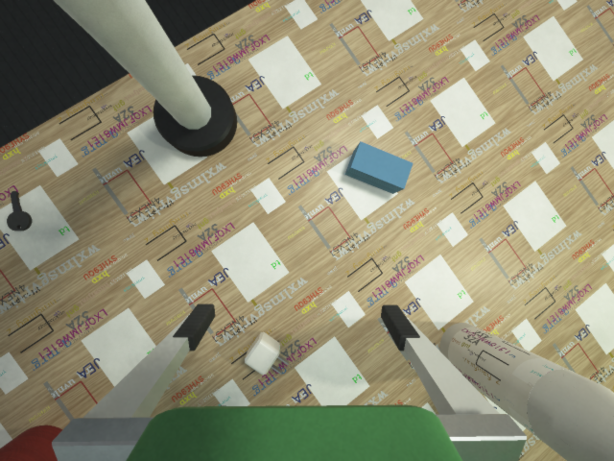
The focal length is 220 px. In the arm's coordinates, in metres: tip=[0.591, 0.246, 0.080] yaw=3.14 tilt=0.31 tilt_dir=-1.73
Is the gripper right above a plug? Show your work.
Plug: pixel (264, 354)
Going straight down, the gripper lands at: (293, 270)
Offset right in the image: about -0.031 m
Offset up in the image: about -0.088 m
Image right, in the arm's axes = (cos(yaw), sin(yaw)) = (cos(3.14), sin(3.14)) = (-1.000, 0.002)
Image up, in the arm's axes = (-sin(yaw), cos(yaw)) = (-0.002, -1.000)
Move = offset right * image right + offset up * image up = -0.031 * (-1.000, 0.002) + (-0.088) * (-0.002, -1.000) = (0.031, 0.088) m
Goal = tip + move = (0.591, 0.246) + (0.031, 0.088) = (0.622, 0.334) m
Length of the move = sqrt(0.031^2 + 0.088^2) = 0.093 m
Lined up (within 0.02 m)? 0.093 >= 0.02, so no
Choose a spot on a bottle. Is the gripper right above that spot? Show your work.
Bottle: pixel (536, 393)
Going straight down, the gripper lands at: (293, 270)
Offset right in the image: about 0.194 m
Offset up in the image: about -0.083 m
Image right, in the arm's axes = (cos(yaw), sin(yaw)) = (cos(3.14), sin(3.14)) = (-1.000, 0.002)
Image up, in the arm's axes = (-sin(yaw), cos(yaw)) = (-0.002, -1.000)
Move = offset right * image right + offset up * image up = 0.194 * (-1.000, 0.002) + (-0.083) * (-0.002, -1.000) = (-0.194, 0.083) m
Goal = tip + move = (0.591, 0.246) + (-0.194, 0.083) = (0.397, 0.329) m
Length of the move = sqrt((-0.194)^2 + 0.083^2) = 0.211 m
Lined up (within 0.02 m)? 0.211 >= 0.02, so no
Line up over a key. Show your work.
Key: pixel (18, 215)
Going straight down, the gripper lands at: (293, 270)
Offset right in the image: about -0.309 m
Offset up in the image: about 0.062 m
Image right, in the arm's axes = (cos(yaw), sin(yaw)) = (cos(3.14), sin(3.14)) = (-1.000, 0.002)
Image up, in the arm's axes = (-sin(yaw), cos(yaw)) = (-0.002, -1.000)
Move = offset right * image right + offset up * image up = -0.309 * (-1.000, 0.002) + 0.062 * (-0.002, -1.000) = (0.309, -0.063) m
Goal = tip + move = (0.591, 0.246) + (0.309, -0.063) = (0.900, 0.183) m
Length of the move = sqrt(0.309^2 + (-0.063)^2) = 0.315 m
Lined up already (within 0.02 m)? 0.315 >= 0.02, so no
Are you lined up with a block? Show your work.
Block: pixel (379, 168)
Going straight down, the gripper lands at: (293, 270)
Offset right in the image: about 0.099 m
Offset up in the image: about 0.122 m
Image right, in the arm's axes = (cos(yaw), sin(yaw)) = (cos(3.14), sin(3.14)) = (-1.000, 0.002)
Image up, in the arm's axes = (-sin(yaw), cos(yaw)) = (-0.002, -1.000)
Move = offset right * image right + offset up * image up = 0.099 * (-1.000, 0.002) + 0.122 * (-0.002, -1.000) = (-0.099, -0.122) m
Goal = tip + move = (0.591, 0.246) + (-0.099, -0.122) = (0.492, 0.124) m
Length of the move = sqrt((-0.099)^2 + (-0.122)^2) = 0.157 m
Lined up (within 0.02 m)? 0.157 >= 0.02, so no
